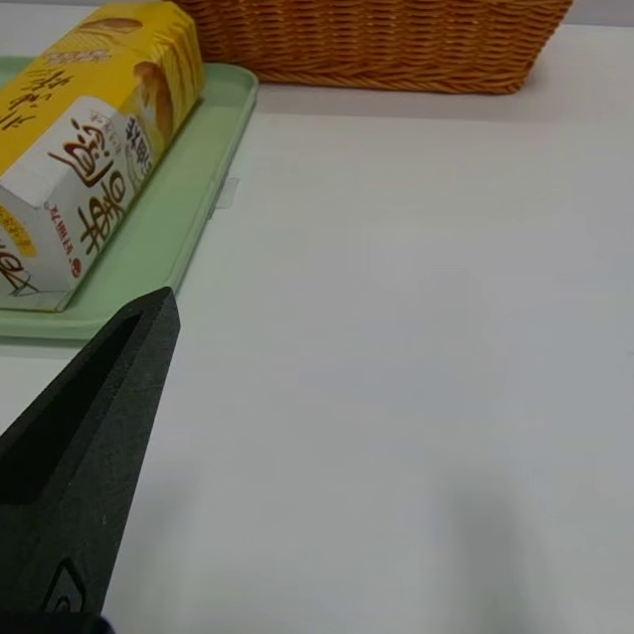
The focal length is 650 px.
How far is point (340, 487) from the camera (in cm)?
21.5
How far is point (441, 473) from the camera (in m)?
0.22
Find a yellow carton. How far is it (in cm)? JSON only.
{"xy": [9, 203], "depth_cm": 23.1}
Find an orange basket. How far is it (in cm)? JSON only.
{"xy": [389, 31], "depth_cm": 40.7}
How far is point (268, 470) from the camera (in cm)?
21.9
